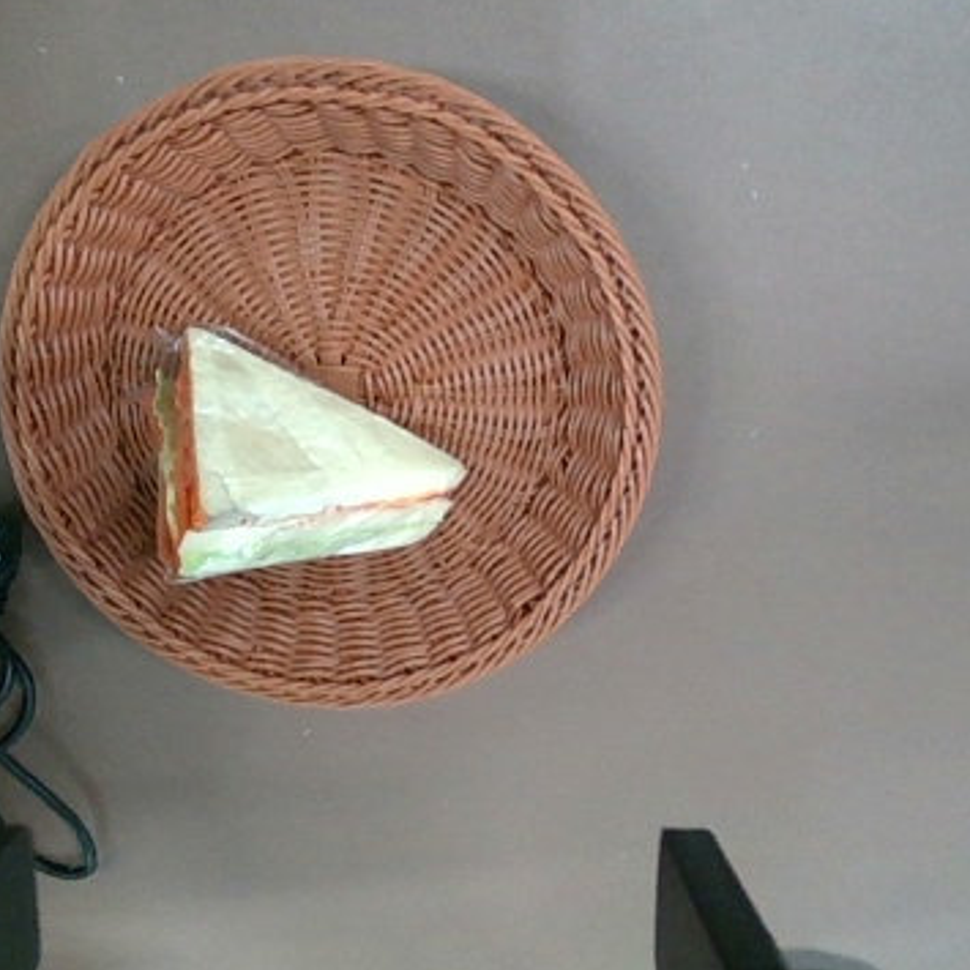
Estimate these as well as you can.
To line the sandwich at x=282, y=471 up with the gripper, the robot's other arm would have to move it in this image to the right.
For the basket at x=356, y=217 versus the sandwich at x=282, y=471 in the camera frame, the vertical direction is up.
